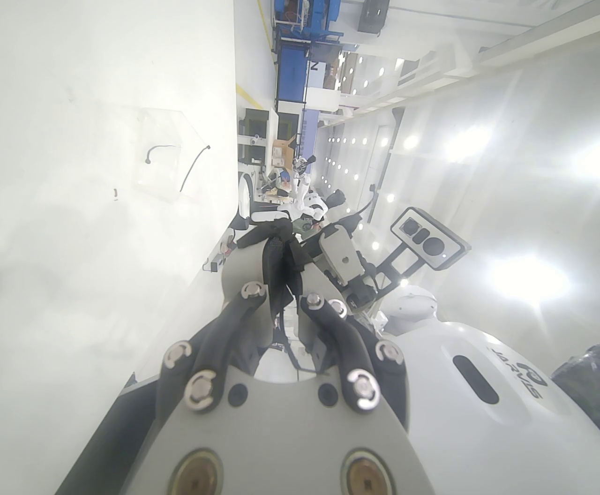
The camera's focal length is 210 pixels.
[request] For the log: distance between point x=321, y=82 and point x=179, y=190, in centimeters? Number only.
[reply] 623.0
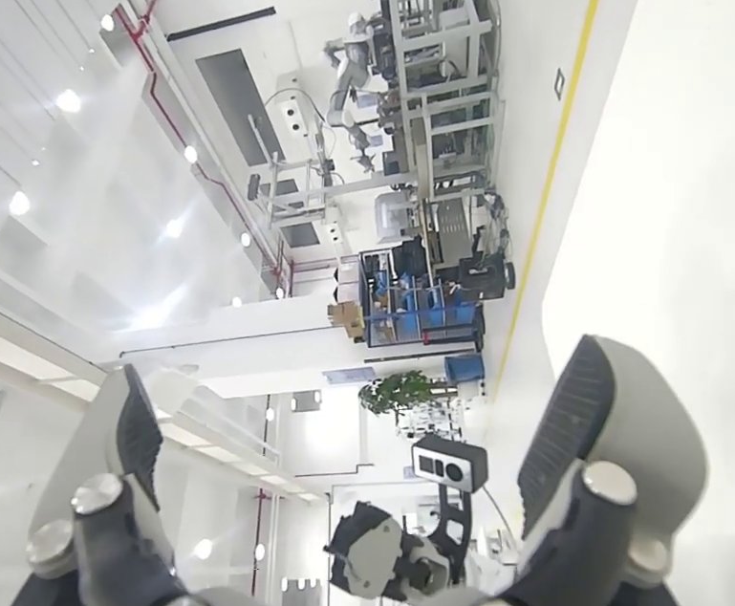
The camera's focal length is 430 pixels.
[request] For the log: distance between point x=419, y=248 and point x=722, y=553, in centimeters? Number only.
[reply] 507.8
